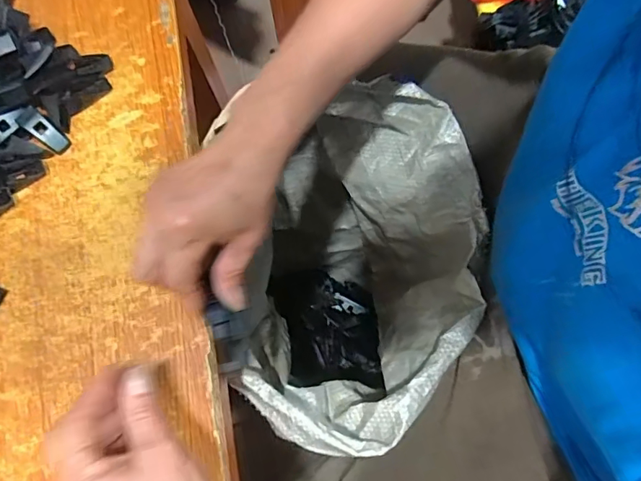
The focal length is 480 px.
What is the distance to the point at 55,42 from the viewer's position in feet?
1.36

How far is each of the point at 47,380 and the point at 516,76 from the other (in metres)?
0.51

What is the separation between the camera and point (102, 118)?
1.312 feet

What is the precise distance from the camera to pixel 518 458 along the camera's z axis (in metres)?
0.41

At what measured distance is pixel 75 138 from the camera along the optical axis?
39.6cm

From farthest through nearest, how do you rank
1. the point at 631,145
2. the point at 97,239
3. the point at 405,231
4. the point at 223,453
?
1. the point at 405,231
2. the point at 97,239
3. the point at 223,453
4. the point at 631,145

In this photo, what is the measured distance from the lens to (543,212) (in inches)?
13.96

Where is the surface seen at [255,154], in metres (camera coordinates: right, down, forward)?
(-0.041, -0.055, 0.303)

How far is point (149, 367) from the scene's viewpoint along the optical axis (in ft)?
1.14

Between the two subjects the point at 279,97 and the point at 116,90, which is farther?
the point at 116,90

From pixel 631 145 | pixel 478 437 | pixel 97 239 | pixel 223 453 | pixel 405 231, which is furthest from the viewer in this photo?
pixel 405 231

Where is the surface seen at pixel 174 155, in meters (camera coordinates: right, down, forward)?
(-0.118, -0.068, 0.386)

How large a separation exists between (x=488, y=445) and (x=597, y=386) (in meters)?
0.17

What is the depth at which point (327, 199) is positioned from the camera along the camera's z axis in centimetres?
69.4

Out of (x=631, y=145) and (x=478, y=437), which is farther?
(x=478, y=437)

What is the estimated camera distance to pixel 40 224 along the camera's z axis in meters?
0.38

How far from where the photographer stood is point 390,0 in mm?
327

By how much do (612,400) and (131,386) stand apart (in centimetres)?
28.6

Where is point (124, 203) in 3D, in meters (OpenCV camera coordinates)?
(-0.156, -0.030, 0.381)

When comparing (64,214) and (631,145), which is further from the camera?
(64,214)

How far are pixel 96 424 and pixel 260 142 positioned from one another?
0.20 metres

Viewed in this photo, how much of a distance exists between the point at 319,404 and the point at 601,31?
37.5 centimetres

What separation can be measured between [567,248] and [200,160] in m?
0.26
